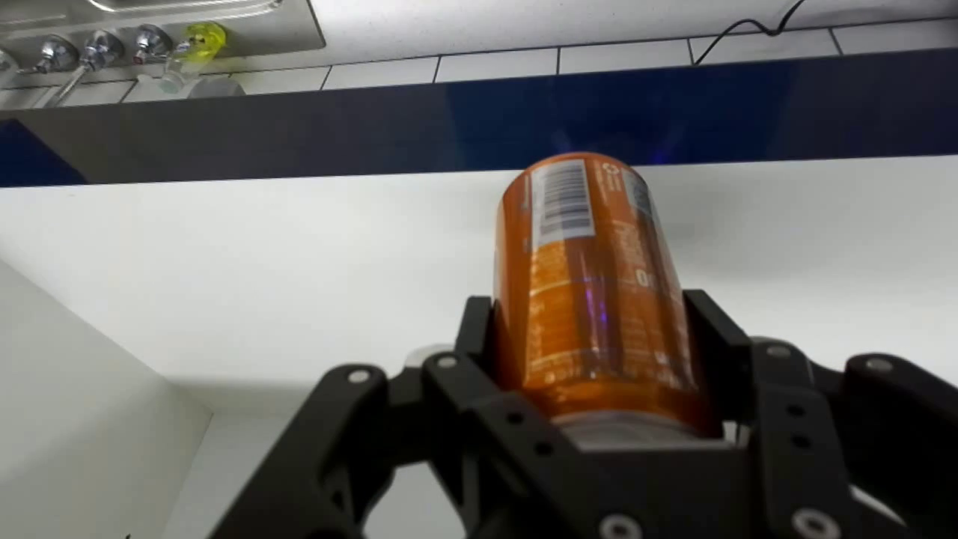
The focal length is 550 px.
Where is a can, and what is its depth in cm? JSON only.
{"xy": [593, 350], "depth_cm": 12.4}
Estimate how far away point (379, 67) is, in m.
0.955
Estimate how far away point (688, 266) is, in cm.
28.8
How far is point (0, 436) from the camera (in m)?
0.362
